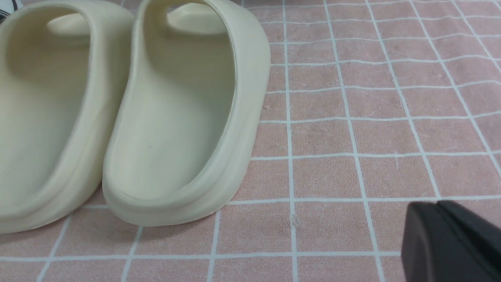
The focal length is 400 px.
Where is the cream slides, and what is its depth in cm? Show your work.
Position in the image: (124, 109)
Opposite edges: (123, 97), (257, 126)
Size in pixels = √((257 − 123)² + (126 − 97)²) = 137 px
Actual size ≈ 9.9 cm
Depth = focal length × actual size / size in pixels = 400 × 9.9 / 137 = 28.9 cm
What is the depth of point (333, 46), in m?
0.406
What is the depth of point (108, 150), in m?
0.270
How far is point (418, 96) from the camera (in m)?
0.345
